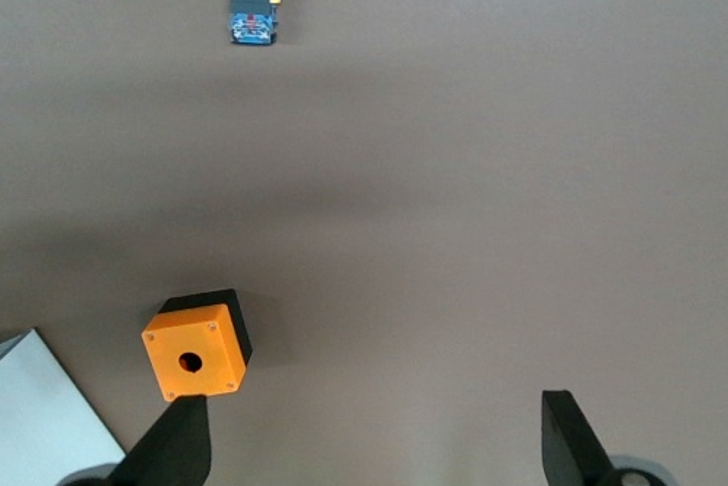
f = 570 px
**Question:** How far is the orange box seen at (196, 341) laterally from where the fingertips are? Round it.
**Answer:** Left by 18 cm.

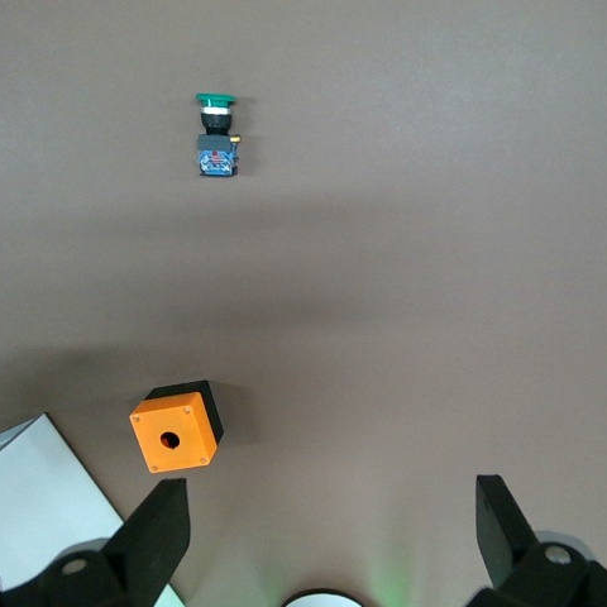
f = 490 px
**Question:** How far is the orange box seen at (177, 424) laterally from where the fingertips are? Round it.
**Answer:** Left by 19 cm.

